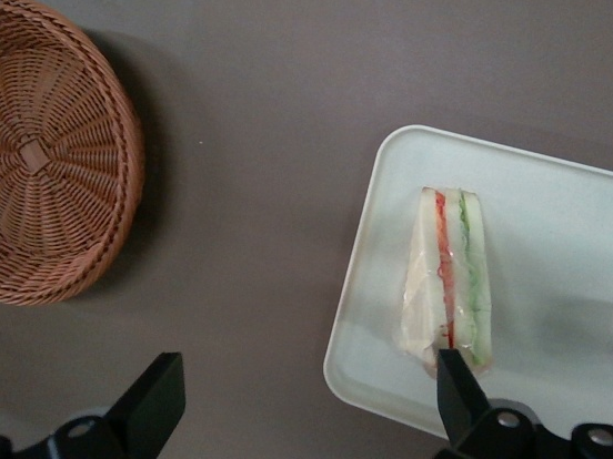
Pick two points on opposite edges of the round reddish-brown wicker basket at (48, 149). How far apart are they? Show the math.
Physical size ≈ 25.6 cm
Edge pixels: (62, 17), (62, 298)
Size in pixels = 298 − 17 = 281 px
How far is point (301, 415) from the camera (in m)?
0.429
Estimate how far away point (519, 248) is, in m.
0.361
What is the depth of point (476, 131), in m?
0.360
